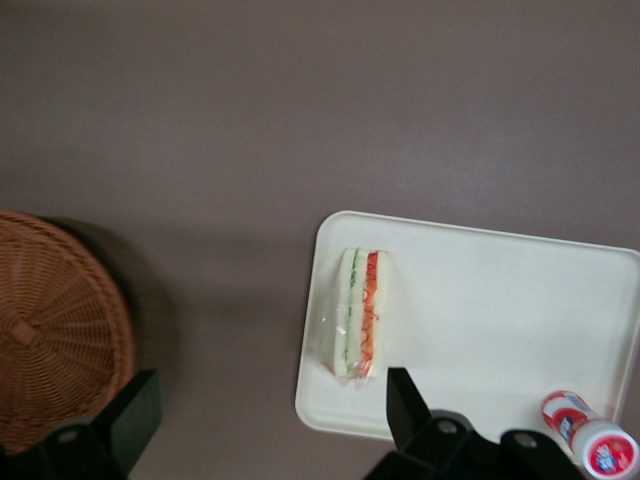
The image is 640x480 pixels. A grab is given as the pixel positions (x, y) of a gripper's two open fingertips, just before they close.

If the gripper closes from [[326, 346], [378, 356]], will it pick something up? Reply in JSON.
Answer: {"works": true}

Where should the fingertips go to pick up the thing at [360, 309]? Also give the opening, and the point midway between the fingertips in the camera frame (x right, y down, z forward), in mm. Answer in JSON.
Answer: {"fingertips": [[324, 340], [383, 337]], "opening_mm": 65, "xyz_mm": [34, 102, 424]}

